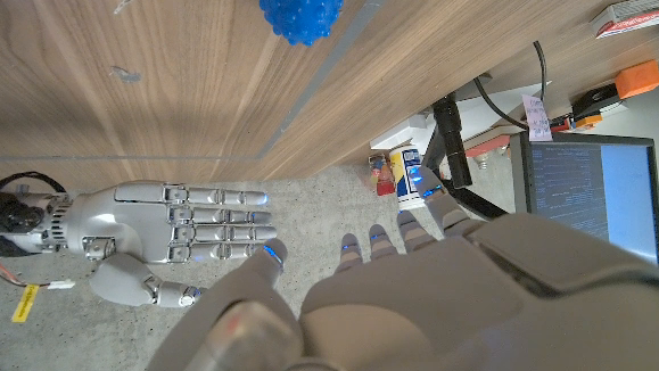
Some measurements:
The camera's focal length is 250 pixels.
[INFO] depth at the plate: no plate in this image
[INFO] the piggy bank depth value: piggy bank not found
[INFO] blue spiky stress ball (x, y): 299,2
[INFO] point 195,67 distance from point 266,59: 8.0 cm
